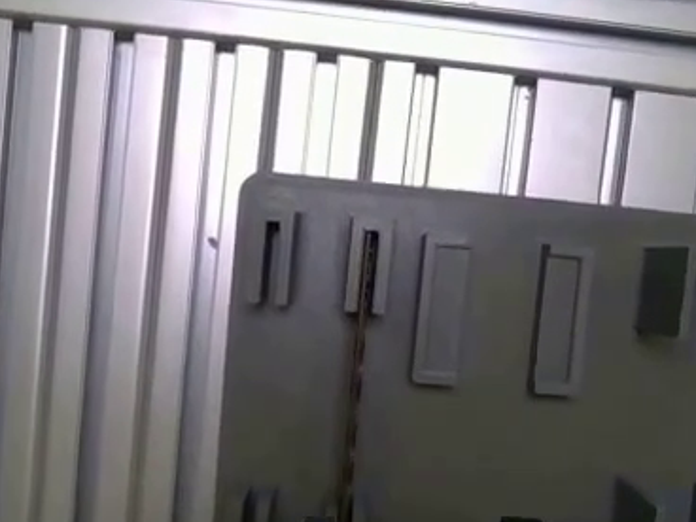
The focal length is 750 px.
is the camera less than 60 centimeters away from the ribbed metal table located at column 34, row 324
A. No B. Yes
Answer:
B.
What depth does the camera see pixel column 210, row 254 at?
A. 29.9 centimeters B. 56.8 centimeters C. 8.3 centimeters D. 15.7 centimeters
Answer:
A.
How far back from the lens is the grey holder tray located at column 509, row 437?
A. 29.2 centimeters B. 57.9 centimeters
Answer:
A.
Looking at this photo, what's the depth of pixel column 566, row 65?
A. 49.7 centimeters B. 29.9 centimeters C. 82.6 centimeters
Answer:
B.
